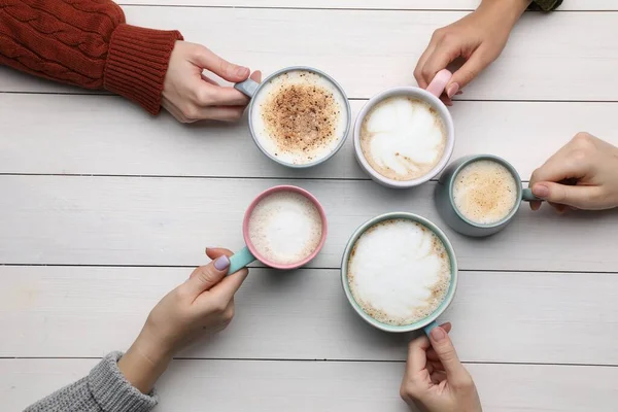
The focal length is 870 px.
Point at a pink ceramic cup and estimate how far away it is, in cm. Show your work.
Location: (250, 247)
Opposite edges: (228, 270), (317, 200)
Size in the image = √((317 − 228)² + (270 − 200)²) = 113 px
True size ≈ 10.8 cm
Distance from the camera = focal length × true size ÷ size in the image = 870 × 10.8 ÷ 113 = 83.2 cm
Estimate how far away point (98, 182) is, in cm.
90.8
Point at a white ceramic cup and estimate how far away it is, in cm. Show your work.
Location: (435, 104)
Opposite edges: (376, 181), (448, 71)
Size in the image = √((448 − 376)² + (181 − 71)²) = 131 px
True size ≈ 12.9 cm
Distance from the camera = focal length × true size ÷ size in the image = 870 × 12.9 ÷ 131 = 85.7 cm
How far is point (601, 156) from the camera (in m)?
0.86
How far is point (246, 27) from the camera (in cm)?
91.8
